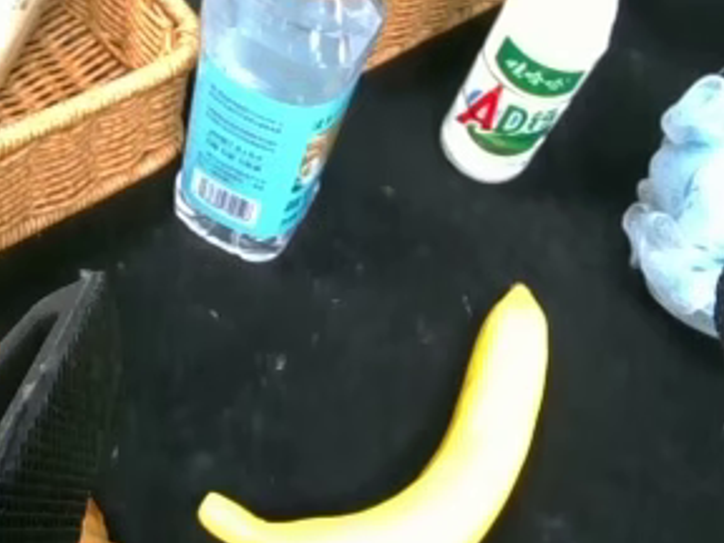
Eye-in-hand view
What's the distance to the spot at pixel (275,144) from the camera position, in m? Around 0.314 metres.
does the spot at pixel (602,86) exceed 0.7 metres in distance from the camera No.
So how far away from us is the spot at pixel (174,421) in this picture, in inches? Around 12.8 inches.
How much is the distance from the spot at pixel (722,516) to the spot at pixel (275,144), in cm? Around 26.3 centimetres.
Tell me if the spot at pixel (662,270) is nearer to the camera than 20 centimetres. No.
